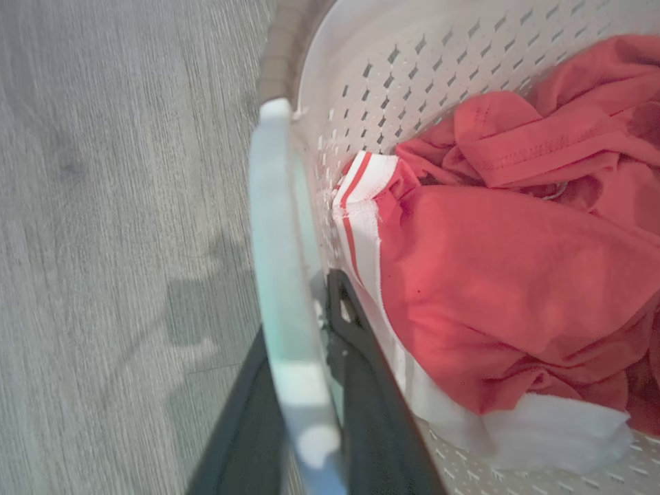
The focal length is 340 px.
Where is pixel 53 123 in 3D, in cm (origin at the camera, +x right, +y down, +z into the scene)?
(-20.3, -9.1, 23.8)

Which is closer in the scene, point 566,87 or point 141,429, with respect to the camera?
point 566,87

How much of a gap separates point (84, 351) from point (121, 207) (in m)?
0.106

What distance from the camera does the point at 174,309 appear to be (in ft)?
0.783

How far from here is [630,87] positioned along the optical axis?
0.548 ft

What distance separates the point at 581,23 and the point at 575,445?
19.7cm

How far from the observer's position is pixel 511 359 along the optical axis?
173mm

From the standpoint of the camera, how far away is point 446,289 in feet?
0.558

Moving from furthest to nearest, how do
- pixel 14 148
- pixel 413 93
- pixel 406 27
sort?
pixel 14 148 > pixel 413 93 > pixel 406 27

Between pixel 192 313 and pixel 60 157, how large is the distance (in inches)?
5.90

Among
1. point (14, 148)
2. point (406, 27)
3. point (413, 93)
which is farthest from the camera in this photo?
point (14, 148)

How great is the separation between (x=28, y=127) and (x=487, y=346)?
339 millimetres

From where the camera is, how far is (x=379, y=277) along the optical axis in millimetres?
161

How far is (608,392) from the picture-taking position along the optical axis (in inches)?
6.69

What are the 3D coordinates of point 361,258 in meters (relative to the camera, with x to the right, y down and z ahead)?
(0.015, 0.005, 0.161)

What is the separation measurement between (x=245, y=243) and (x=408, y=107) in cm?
14.1

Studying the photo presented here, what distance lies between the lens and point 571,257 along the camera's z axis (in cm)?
16.4

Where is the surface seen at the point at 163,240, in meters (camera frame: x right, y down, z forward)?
(-0.118, -0.005, 0.239)

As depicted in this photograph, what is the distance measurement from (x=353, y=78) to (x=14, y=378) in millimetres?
307

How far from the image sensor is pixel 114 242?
0.781 feet

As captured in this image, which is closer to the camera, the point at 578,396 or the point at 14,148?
the point at 578,396

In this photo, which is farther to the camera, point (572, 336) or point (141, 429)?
point (141, 429)

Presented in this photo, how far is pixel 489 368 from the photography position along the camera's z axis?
17.4cm
